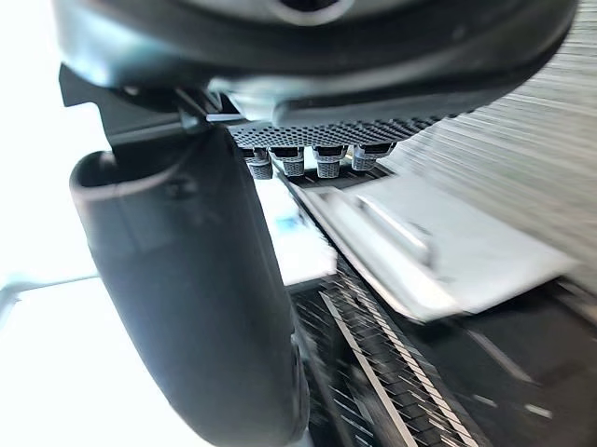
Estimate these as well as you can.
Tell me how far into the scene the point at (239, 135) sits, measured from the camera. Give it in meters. 0.081 m or so.
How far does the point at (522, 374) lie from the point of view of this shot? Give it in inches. Close to 10.0 in.
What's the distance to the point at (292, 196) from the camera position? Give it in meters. It's roughly 0.497 m from the lens.
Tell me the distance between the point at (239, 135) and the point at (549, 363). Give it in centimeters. Somewhere around 34.3 cm.
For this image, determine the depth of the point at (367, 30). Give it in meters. The depth is 0.042 m.
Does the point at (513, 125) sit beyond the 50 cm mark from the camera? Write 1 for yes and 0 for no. 1
